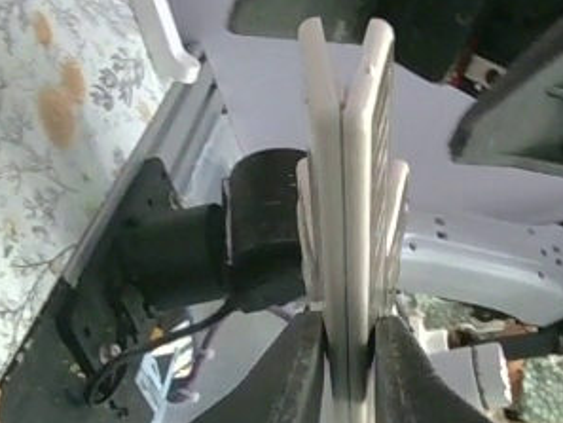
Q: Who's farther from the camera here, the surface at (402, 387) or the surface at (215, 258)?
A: The surface at (215, 258) is the more distant one.
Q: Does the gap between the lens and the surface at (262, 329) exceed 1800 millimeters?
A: no
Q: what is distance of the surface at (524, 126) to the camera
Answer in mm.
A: Its depth is about 223 millimeters.
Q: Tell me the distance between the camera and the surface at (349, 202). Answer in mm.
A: The surface at (349, 202) sits about 114 millimeters away.
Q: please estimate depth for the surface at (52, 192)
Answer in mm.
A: Maybe 483 millimeters.
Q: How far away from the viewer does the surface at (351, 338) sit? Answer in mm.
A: The camera is 129 millimeters from the surface at (351, 338).
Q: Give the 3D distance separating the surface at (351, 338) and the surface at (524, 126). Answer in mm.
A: The distance is about 119 millimeters.
